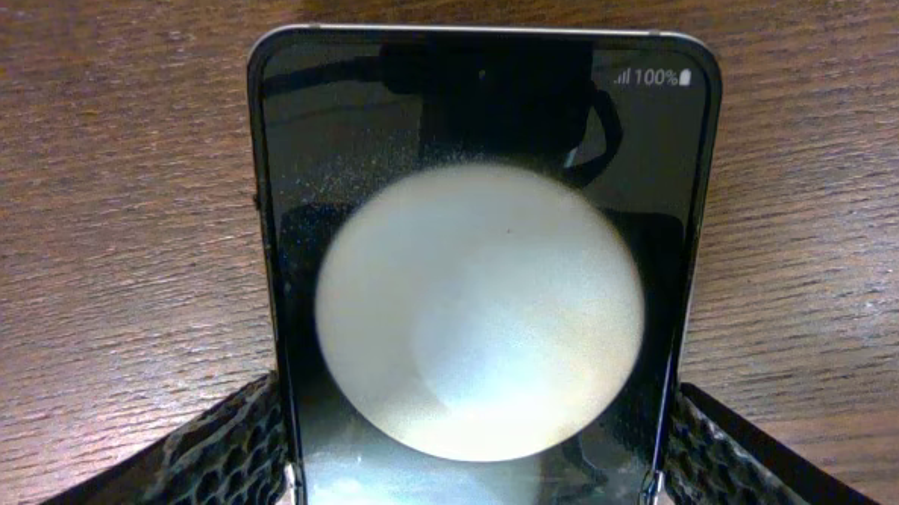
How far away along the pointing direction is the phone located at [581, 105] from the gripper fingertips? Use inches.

0.4

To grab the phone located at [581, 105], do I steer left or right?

right

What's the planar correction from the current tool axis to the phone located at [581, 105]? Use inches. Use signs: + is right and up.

0.6, 2.2

